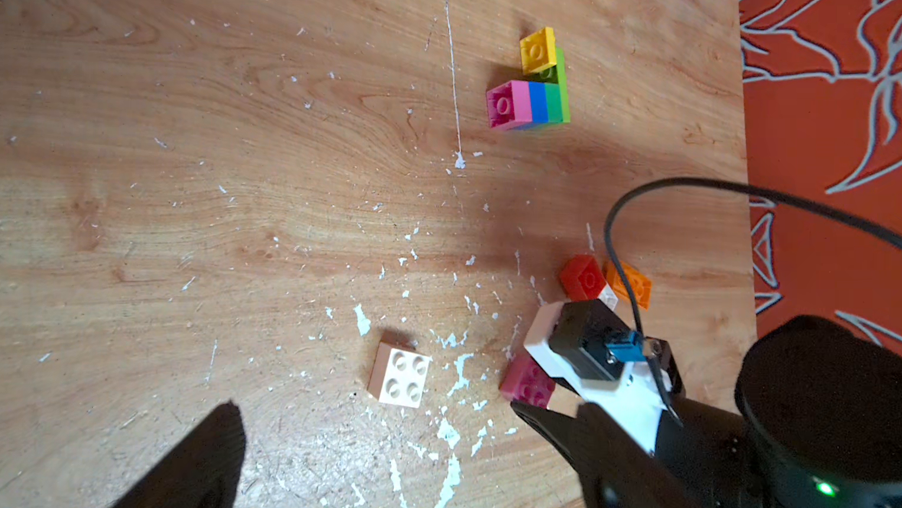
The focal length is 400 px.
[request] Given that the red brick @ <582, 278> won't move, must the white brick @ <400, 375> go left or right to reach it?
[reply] right
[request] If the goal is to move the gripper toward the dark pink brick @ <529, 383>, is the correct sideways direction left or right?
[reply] right
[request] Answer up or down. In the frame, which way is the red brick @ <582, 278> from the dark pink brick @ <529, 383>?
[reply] up
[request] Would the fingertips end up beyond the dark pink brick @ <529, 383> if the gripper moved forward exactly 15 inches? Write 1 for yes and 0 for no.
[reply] 1
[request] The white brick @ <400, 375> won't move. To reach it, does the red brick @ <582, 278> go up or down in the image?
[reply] down
